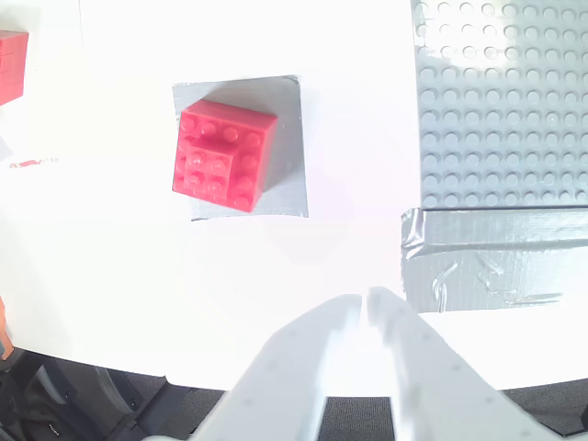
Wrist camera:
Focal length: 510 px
The camera sees point 333,50 at a depth of 175 mm.
Between point 74,187 and the red brick at 222,152, the one lying at greater depth is point 74,187.
The image puts point 98,198 at a depth of 213 mm.
When point 109,248 and point 34,333 are compared by distance to the camera, the closer is point 109,248.
By my estimate, point 191,254 is 217 mm from the camera.
The distance from the camera to point 186,316 is 231 mm.
distance from point 74,187 to the red brick at 222,152 is roughly 98 mm
The real-world distance between point 333,50 and point 98,198 is approximately 126 mm.
